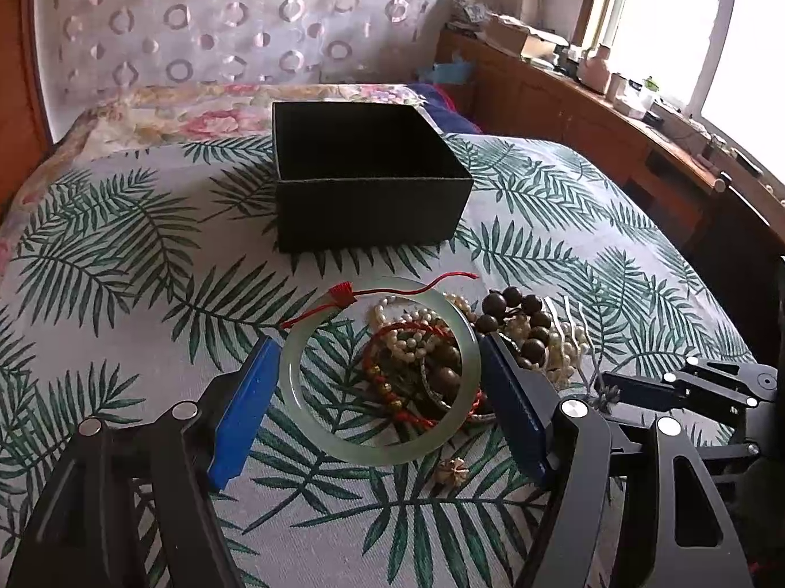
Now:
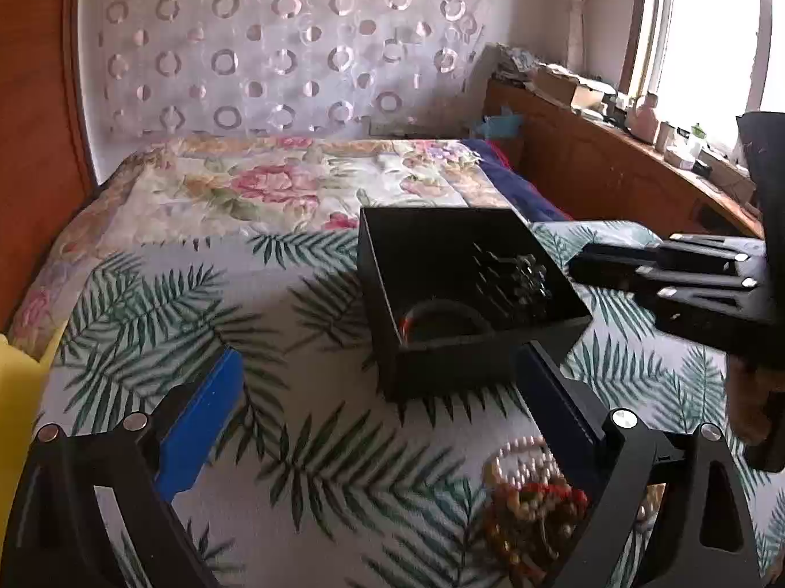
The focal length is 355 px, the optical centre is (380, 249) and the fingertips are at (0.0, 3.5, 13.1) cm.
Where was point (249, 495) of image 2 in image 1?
[155, 333]
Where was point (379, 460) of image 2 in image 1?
[269, 301]
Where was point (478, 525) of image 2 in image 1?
[360, 366]
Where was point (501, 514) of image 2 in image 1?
[381, 354]
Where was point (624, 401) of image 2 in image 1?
[525, 276]
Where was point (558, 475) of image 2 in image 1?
[439, 318]
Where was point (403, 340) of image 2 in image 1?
[282, 178]
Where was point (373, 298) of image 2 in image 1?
[273, 168]
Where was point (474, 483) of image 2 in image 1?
[358, 326]
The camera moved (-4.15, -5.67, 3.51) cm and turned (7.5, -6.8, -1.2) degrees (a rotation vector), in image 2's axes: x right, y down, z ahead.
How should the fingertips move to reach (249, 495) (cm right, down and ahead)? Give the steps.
In image 1: (155, 333)
Lens distortion: too large to triangulate
Depth ≈ 13.7 cm
Right of the camera ≈ -6.6 cm
Down from the camera ≈ 12.4 cm
From the fingertips = (right, down, depth) − fingertips = (-6.6, 12.4, 13.7) − (0.0, 3.5, 13.1) = (-6.6, 8.9, 0.6) cm
Would closing now pinch that exact spot? no
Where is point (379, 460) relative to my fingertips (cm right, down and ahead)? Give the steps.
In image 1: (269, 301)
Lens distortion: too large to triangulate
Depth ≈ 16.4 cm
Right of the camera ≈ 0.0 cm
Down from the camera ≈ 11.2 cm
From the fingertips = (right, down, depth) − fingertips = (0.0, 11.2, 16.4) − (0.0, 3.5, 13.1) = (0.0, 7.7, 3.3) cm
Would closing now pinch that exact spot? no
